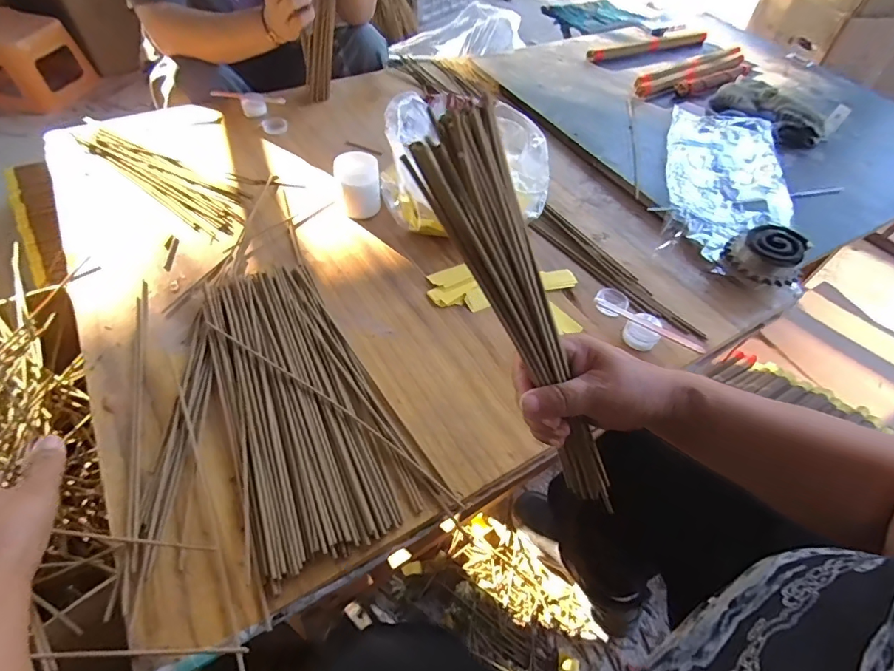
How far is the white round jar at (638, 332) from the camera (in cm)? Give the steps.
Opposite edges: (621, 336), (661, 336)
Actual size ≈ 4.5 cm
Size in the image = 661 - 621 = 40 px
Focal length ≈ 450 px
Depth = focal length × actual size / size in the image = 450 × 4.5 / 40 = 50.6 cm
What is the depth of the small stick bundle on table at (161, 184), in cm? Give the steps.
Opposite edges: (74, 137), (243, 223)
Actual size ≈ 26.4 cm
Size in the image = √((243 - 74)² + (223 - 137)²) = 190 px
Depth = focal length × actual size / size in the image = 450 × 26.4 / 190 = 62.5 cm
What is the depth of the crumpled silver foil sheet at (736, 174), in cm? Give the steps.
Opposite edges: (715, 114), (715, 262)
Actual size ≈ 22.0 cm
Size in the image = 262 - 114 = 148 px
Depth = focal length × actual size / size in the image = 450 × 22.0 / 148 = 66.9 cm
